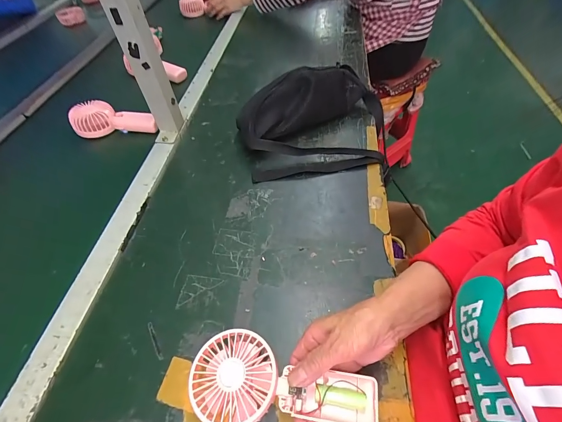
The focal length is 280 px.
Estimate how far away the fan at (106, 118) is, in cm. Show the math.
Edges: (69, 121), (151, 114)
True span: about 17.4 cm
Span in pixels = sqrt((151 - 69)^2 + (121 - 114)^2) = 82 px
Depth = focal length * true span / span in pixels = 280 * 17.4 / 82 = 59.4 cm
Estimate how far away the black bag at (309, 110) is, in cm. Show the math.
Edges: (236, 124), (384, 124)
True span: about 27.9 cm
Span in pixels = 384 - 236 = 148 px
Depth = focal length * true span / span in pixels = 280 * 27.9 / 148 = 52.8 cm
